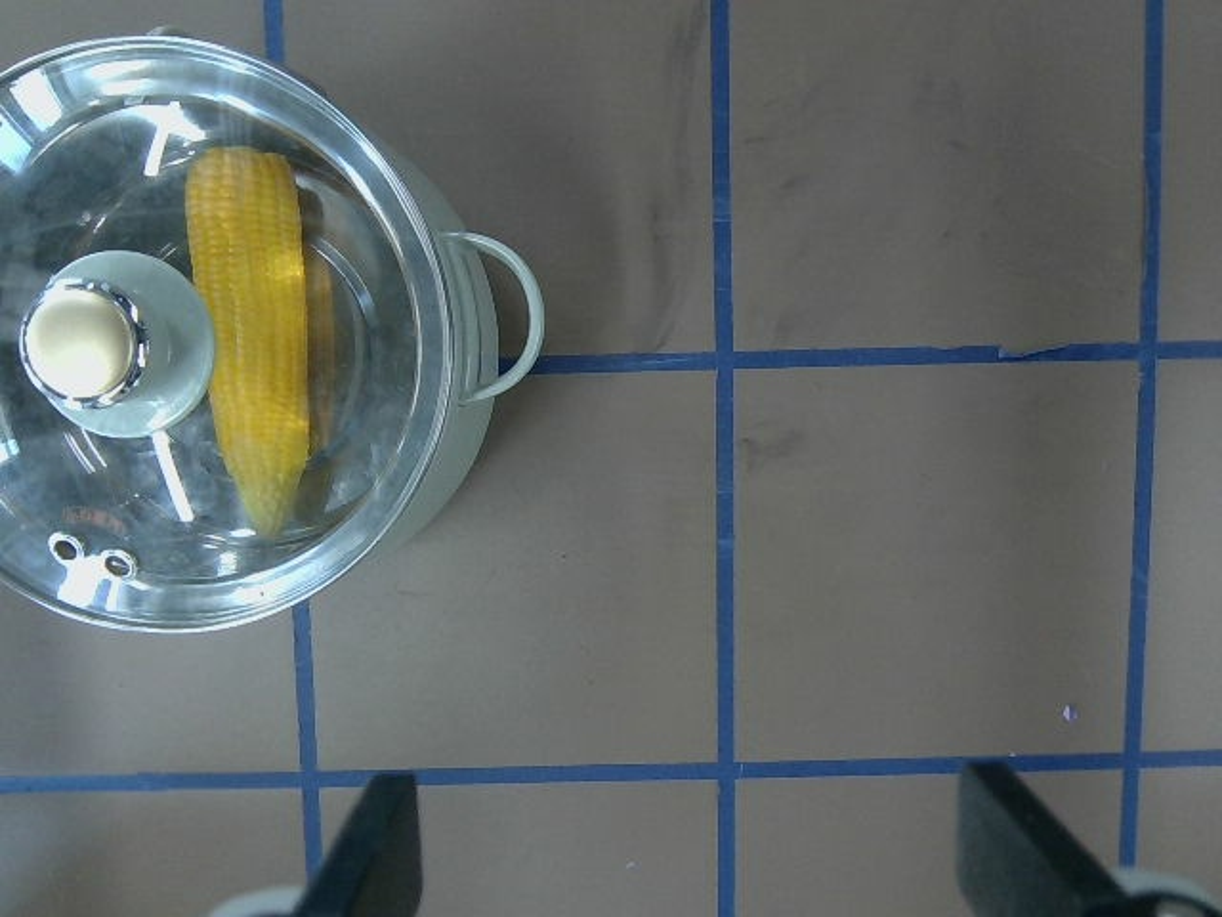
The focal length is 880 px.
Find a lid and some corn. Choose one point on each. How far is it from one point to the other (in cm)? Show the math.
Lid: pixel (226, 358), depth ≈ 36.7 cm
Corn: pixel (243, 218), depth ≈ 37.2 cm
Gap across the image ≈ 6.0 cm
Depth gap = 37.2 − 36.7 = 0.5 cm
Distance = √(gap across the image² + depth gap²) = √(6.0² + 0.5²) = 6.0 cm
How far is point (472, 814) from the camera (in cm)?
51.8
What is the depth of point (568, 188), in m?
0.482
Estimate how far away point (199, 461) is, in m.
0.372
